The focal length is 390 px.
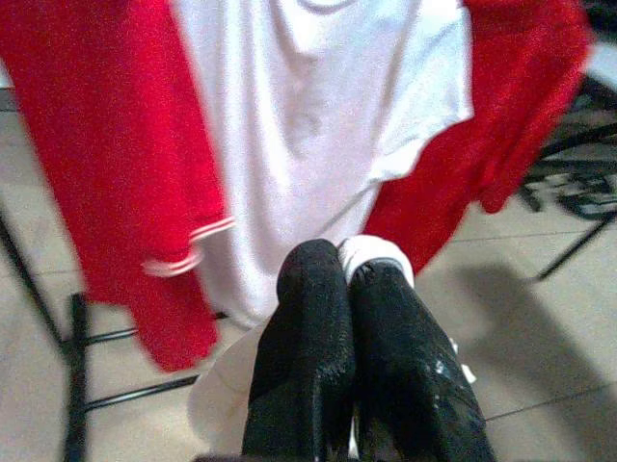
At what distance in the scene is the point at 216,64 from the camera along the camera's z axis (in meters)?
0.46

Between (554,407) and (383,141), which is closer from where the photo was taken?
(383,141)

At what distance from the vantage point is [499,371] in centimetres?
94.8

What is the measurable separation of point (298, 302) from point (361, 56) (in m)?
0.39

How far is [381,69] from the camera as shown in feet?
1.32

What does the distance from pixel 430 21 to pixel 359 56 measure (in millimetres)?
76

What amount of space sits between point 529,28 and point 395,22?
18.3cm

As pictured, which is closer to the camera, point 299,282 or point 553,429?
point 299,282

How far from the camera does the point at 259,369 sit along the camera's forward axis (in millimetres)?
65

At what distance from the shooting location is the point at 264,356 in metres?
0.07

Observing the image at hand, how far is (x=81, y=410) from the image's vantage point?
0.70m

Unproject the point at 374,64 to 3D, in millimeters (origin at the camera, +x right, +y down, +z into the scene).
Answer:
(65, -176, 404)

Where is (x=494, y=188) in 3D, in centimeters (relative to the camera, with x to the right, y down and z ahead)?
(27.0, -6.6, 57.5)

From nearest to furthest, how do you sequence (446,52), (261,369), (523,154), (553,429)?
(261,369) → (446,52) → (523,154) → (553,429)

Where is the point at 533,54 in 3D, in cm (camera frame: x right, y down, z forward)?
(26.3, -21.3, 45.7)

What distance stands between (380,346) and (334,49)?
16.12 inches

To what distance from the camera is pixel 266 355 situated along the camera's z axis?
6.6cm

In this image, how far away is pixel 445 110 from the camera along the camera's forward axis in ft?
1.33

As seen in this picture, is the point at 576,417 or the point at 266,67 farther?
the point at 576,417

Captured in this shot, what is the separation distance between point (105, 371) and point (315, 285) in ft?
2.81

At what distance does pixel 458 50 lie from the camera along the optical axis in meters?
0.38

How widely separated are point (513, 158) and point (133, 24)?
19.35 inches

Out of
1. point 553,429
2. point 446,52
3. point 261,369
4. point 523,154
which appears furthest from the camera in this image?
point 553,429
